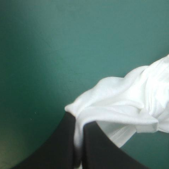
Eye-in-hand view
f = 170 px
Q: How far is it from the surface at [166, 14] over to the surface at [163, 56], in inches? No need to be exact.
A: 4
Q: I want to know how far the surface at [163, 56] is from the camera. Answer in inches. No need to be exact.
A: 14
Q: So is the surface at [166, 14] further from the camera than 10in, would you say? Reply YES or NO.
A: YES
